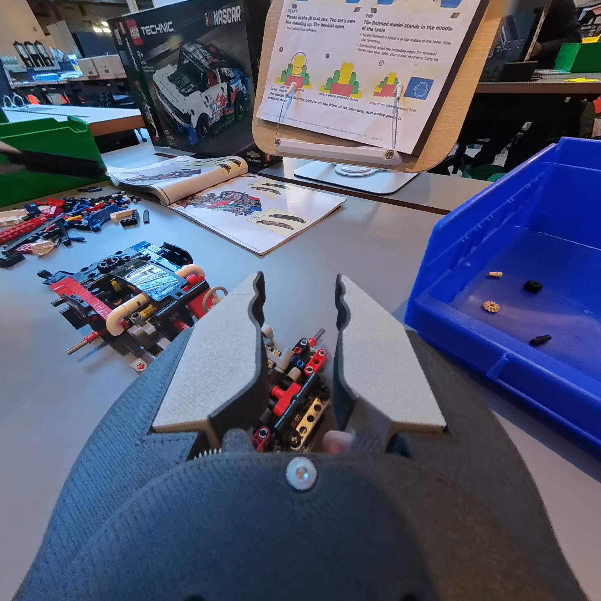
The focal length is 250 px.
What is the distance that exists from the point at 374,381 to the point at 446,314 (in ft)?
0.408

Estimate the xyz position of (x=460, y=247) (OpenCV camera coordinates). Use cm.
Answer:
(12.3, -4.1, 19.4)

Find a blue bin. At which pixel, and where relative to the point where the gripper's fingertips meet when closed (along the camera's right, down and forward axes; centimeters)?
(520, 292), offset (21.8, 0.6, 9.6)

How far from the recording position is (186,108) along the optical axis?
62.1 cm

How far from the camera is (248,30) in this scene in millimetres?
430

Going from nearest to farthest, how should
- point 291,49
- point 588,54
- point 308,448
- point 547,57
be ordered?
point 308,448 → point 291,49 → point 588,54 → point 547,57

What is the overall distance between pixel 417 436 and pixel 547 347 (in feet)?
0.733

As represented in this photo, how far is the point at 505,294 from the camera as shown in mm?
248

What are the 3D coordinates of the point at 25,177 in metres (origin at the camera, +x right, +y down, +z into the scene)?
(-0.517, -0.232, 0.474)

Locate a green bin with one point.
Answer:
(48, 146)

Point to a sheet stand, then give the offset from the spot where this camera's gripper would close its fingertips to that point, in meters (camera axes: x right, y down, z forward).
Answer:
(357,84), offset (0.085, -0.305, 0.220)

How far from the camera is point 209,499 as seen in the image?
0.046m

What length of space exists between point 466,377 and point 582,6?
4308mm

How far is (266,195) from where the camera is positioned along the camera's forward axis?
454mm

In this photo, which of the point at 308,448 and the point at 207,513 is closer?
the point at 207,513

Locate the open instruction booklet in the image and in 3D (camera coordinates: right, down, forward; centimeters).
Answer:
[247, 208], at (-8.8, -15.2, 41.7)

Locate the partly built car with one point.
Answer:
(130,302)

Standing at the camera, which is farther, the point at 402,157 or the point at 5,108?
the point at 5,108

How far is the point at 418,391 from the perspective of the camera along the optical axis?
0.232 feet

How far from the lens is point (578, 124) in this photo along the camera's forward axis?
1.351m

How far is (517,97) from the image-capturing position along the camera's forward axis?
1.180 meters

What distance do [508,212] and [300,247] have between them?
22.2 cm
